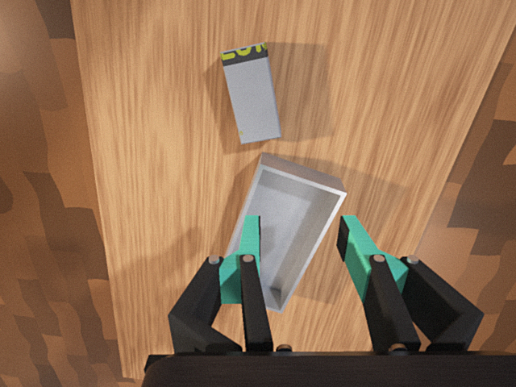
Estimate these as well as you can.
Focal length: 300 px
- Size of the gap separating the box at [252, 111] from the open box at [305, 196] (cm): 1.3
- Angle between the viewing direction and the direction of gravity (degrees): 27
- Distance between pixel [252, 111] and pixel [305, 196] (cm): 7.9
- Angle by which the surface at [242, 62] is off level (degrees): 0
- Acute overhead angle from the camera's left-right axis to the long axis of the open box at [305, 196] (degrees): 71
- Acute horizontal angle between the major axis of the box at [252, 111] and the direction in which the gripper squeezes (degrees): 78
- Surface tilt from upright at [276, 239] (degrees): 90
